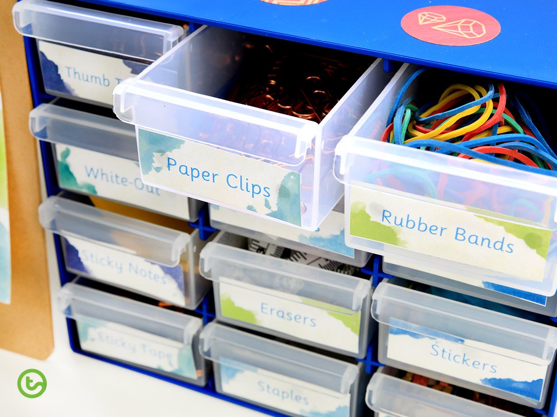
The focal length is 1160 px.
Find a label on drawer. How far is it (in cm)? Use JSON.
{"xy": [450, 233], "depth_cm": 55.2}
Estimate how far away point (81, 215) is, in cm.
72.2
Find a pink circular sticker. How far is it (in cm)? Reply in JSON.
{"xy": [450, 25], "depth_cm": 60.9}
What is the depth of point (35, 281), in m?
0.762
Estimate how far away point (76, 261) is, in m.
0.746
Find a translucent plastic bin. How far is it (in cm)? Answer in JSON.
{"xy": [236, 133], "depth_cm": 56.2}
